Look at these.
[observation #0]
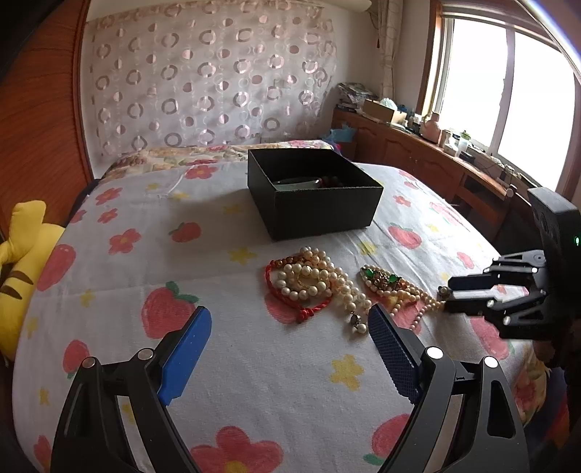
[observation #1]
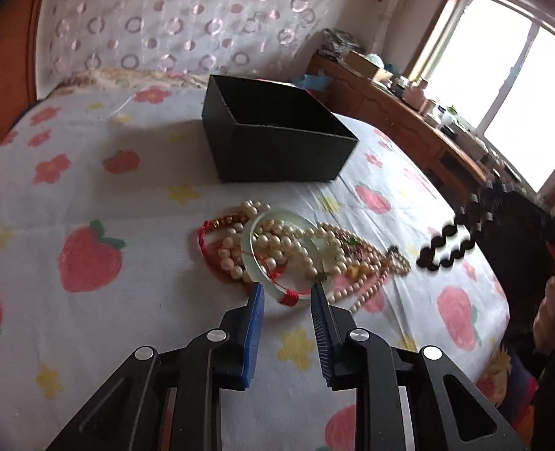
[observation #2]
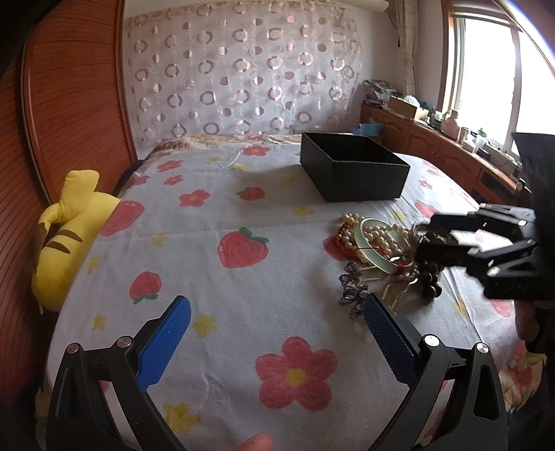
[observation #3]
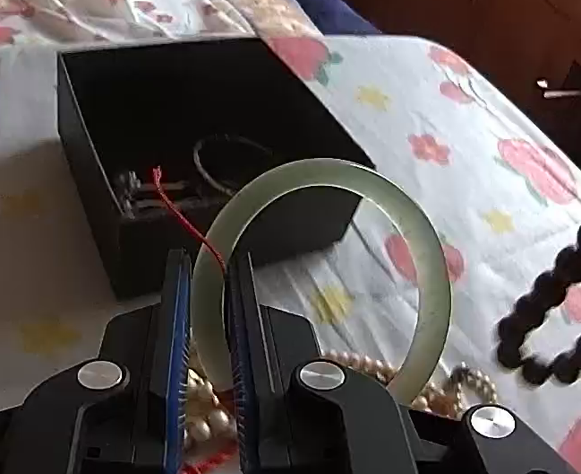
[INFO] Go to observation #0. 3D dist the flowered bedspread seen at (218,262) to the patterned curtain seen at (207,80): 197.1 centimeters.
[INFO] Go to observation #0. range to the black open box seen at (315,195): 20.4 centimeters.
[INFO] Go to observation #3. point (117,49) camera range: 27.8 centimeters.
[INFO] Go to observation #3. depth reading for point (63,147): 29.5 centimeters.
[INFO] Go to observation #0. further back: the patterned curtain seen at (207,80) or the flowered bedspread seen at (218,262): The patterned curtain.
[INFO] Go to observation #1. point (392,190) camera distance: 29.8 centimeters.
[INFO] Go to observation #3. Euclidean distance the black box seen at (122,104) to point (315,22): 92.1 centimeters.
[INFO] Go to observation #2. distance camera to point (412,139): 134.7 centimeters.
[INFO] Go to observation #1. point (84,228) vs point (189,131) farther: Point (189,131).
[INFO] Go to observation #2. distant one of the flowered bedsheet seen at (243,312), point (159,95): Point (159,95).
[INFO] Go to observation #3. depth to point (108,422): 7.7 centimeters.
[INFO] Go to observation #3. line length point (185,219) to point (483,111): 33.3 centimeters.
